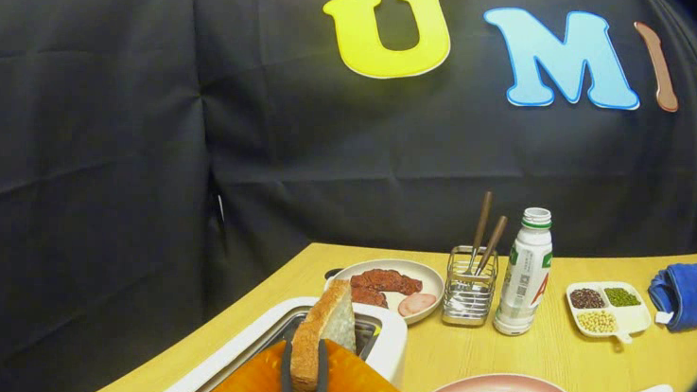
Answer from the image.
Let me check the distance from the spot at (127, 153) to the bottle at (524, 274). 886 millimetres
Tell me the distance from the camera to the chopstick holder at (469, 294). 416 millimetres
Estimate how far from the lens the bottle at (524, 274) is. 347 millimetres
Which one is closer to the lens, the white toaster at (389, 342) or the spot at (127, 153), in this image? the white toaster at (389, 342)
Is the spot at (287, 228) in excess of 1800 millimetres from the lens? no
